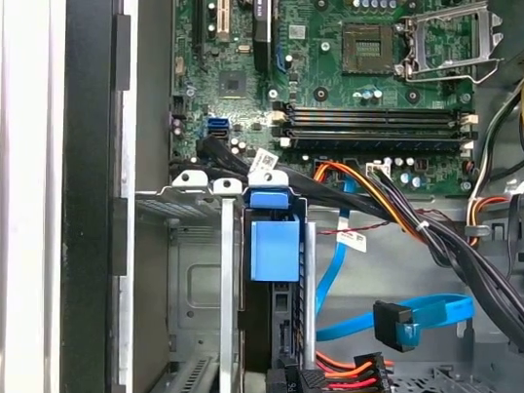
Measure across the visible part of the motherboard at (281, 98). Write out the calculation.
Actual size ≈ 24.0 cm
Edge pixels: (173, 98), (472, 98)
Size in pixels = 472 - 173 = 299 px
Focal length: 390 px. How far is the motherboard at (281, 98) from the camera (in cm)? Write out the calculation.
Distance = focal length * actual size / size in pixels = 390 * 24.0 / 299 = 31.3 cm
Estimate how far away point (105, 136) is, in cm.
15.2
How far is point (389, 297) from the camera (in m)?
0.326
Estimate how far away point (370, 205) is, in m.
0.259
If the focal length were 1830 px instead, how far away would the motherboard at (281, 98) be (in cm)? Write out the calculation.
Distance = focal length * actual size / size in pixels = 1830 * 24.0 / 299 = 146.9 cm
